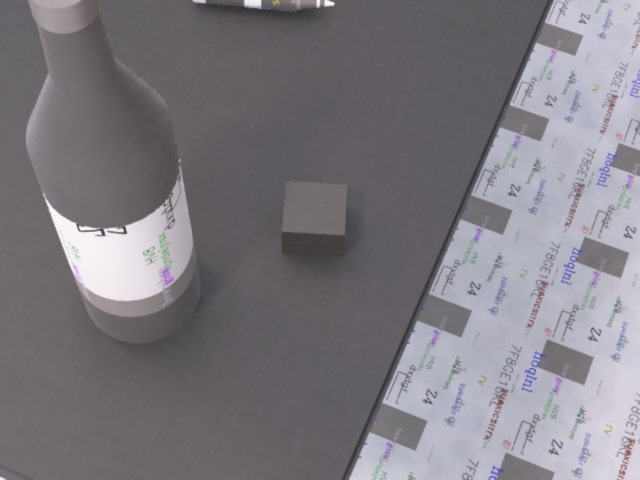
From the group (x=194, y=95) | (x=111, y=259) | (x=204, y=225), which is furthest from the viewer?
(x=194, y=95)

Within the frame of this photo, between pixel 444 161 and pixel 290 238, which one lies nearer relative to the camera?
pixel 290 238

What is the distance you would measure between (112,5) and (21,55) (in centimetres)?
7.9

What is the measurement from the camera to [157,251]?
0.660m

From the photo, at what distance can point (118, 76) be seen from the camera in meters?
0.564

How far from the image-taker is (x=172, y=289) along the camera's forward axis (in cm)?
70.8

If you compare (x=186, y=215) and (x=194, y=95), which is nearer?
(x=186, y=215)

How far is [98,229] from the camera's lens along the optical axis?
0.621m

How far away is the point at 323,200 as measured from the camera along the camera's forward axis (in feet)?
2.524

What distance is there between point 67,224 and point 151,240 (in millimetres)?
47

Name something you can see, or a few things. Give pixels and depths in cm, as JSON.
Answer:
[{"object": "bottle", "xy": [111, 179], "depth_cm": 58.5}]

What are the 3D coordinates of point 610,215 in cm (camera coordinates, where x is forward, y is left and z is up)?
(165.2, -41.0, 3.5)

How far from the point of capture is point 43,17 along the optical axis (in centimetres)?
50.7

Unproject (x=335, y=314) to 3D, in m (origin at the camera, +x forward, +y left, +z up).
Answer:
(0.763, -0.010, -0.049)

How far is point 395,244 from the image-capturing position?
2.589 ft

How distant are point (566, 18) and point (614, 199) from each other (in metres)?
0.330

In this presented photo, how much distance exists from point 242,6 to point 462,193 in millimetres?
225

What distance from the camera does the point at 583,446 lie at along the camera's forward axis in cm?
148.7
